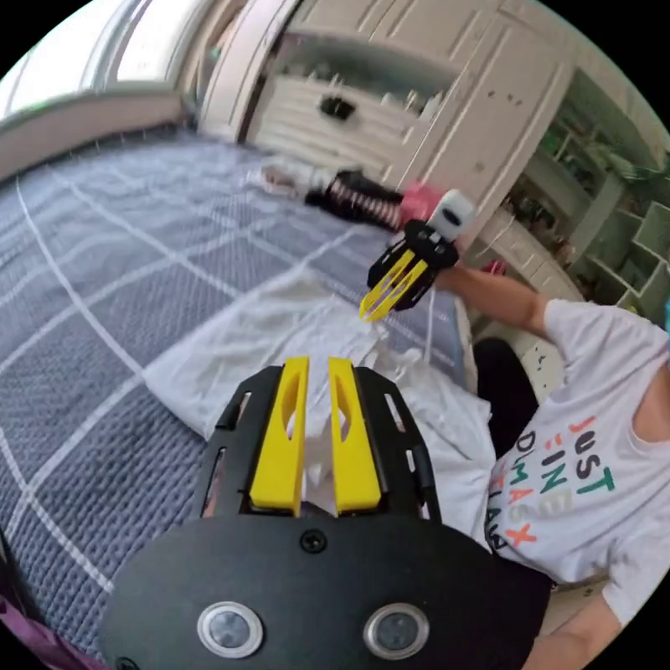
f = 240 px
front-most of the point at (138,239), the point at (174,398): the point at (174,398)
further back: the point at (482,198) or the point at (244,306): the point at (482,198)
larger camera distance the point at (367,471) or the point at (160,312): the point at (160,312)
the point at (174,398)–the point at (218,397) distance: 50mm
distance the point at (482,198) to the point at (138,239): 1507mm
